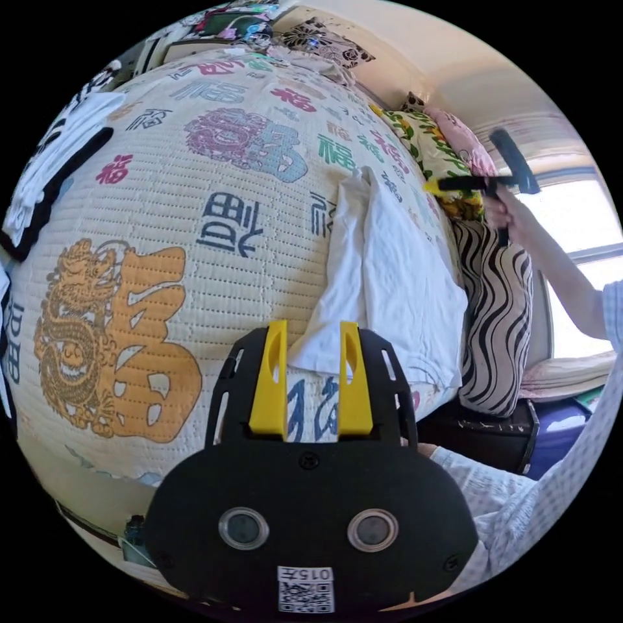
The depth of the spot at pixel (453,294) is 48 cm.
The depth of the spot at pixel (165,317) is 13 cm.
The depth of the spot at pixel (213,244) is 15 cm.
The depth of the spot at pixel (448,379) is 40 cm.
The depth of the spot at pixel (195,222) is 14 cm.
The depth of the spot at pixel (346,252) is 23 cm.
